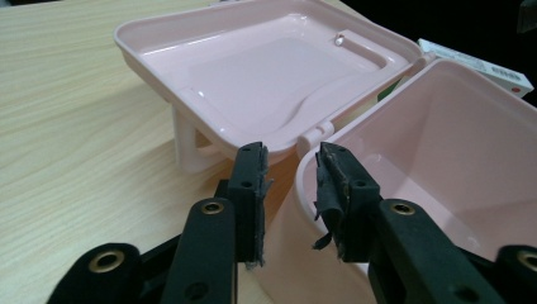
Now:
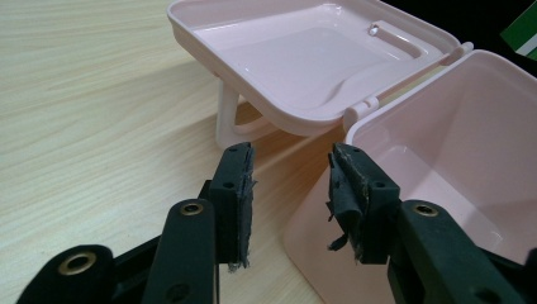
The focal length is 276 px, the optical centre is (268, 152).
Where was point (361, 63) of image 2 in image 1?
[326, 77]
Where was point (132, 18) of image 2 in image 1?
[92, 36]
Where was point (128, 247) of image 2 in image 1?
hidden
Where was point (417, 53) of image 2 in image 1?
[383, 63]
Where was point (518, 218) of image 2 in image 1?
[493, 223]
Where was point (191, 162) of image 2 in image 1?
[156, 189]
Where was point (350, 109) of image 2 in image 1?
[302, 137]
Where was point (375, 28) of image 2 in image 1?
[341, 38]
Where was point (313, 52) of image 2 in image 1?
[276, 67]
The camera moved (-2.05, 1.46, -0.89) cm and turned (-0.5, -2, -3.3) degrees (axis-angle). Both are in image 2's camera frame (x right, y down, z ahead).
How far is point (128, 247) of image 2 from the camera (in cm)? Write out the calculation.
Match in image 1: hidden, so can't triangulate
Depth by eye ≈ 19.6 cm
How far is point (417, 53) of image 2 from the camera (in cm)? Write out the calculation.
Match in image 1: (383, 63)
Lens distortion: small
With the camera's turn undone = (383, 63) rotated by (0.5, 2, 3.3) degrees = (400, 66)
Shift in x = 400 - 417 = -17 px
Pixels from centre = 400 - 268 = 132 px
Depth = (focal length · move right - pixels from centre · move ahead) / shift = (276 · (-2.05) - 132 · (-0.89)) / (-17) = (-565.8 - (-117.48)) / (-17) = -448.32 / (-17) = 26.4 cm
